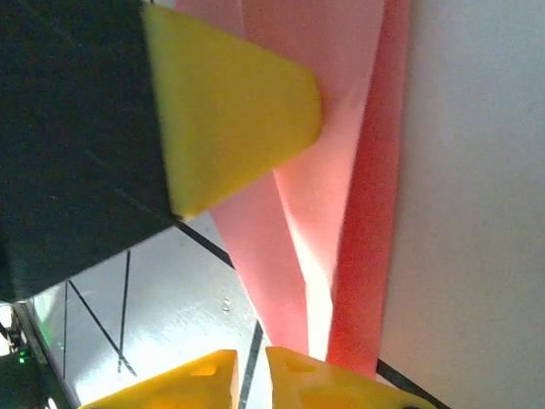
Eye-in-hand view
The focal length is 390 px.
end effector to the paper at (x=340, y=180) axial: 2.6 cm
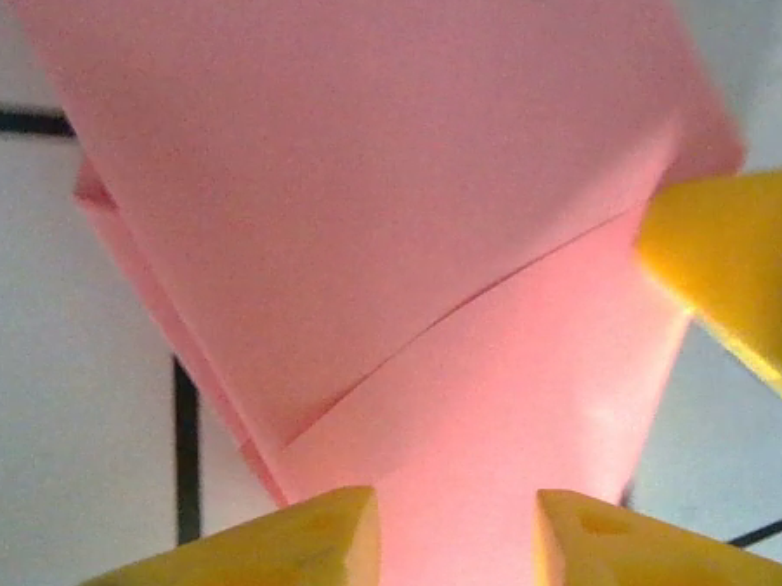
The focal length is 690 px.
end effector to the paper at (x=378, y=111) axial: 3.8 cm
